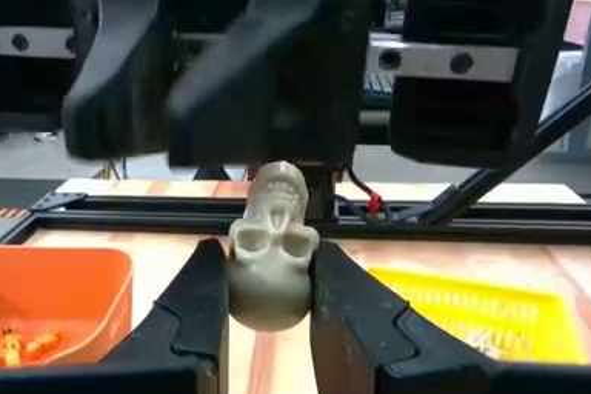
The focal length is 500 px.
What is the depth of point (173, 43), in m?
0.154
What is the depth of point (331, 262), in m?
0.091
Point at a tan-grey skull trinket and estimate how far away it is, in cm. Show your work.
Pixel: (271, 262)
Endpoints: (229, 245), (315, 248)
Span in pixels = √((315 - 229)² + (248 - 245)²) = 86 px
Actual span ≈ 1.7 cm
Depth = focal length · actual span / span in pixels = 500 · 1.7 / 86 = 9.9 cm
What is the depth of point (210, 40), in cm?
15.7
